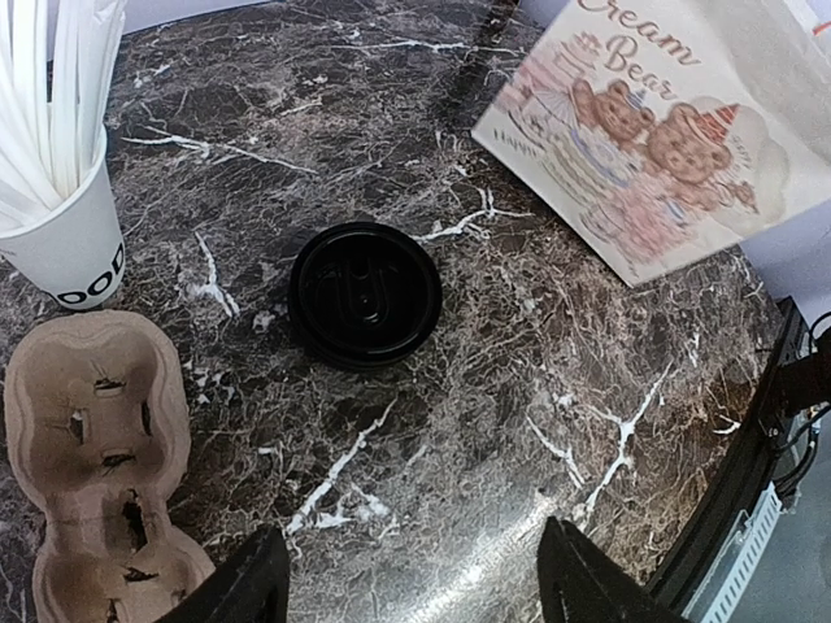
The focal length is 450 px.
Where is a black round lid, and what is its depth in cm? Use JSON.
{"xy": [365, 291], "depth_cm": 27.3}
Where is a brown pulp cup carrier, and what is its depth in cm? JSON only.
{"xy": [96, 405], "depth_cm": 21.7}
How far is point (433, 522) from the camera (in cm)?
25.5
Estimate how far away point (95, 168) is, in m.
0.17
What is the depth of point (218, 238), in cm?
29.0
